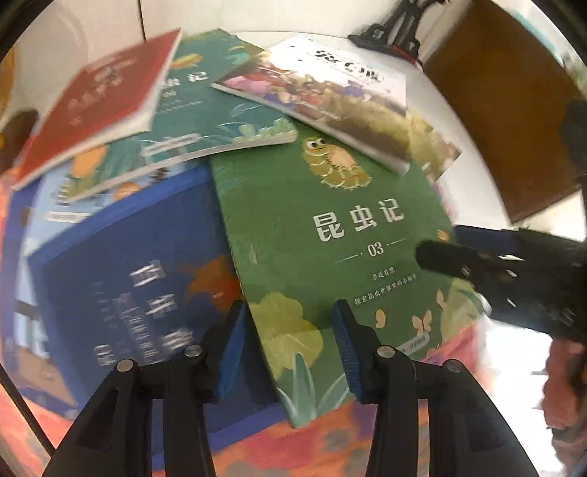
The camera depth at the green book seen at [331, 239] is 0.14m.
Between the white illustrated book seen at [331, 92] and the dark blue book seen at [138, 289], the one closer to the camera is the dark blue book.
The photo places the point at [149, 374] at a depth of 0.06m.
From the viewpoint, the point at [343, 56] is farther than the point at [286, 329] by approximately 0.13m.
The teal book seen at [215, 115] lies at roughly 0.14m from the camera.
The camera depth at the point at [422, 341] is 0.13m.
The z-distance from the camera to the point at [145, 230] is 0.12m.
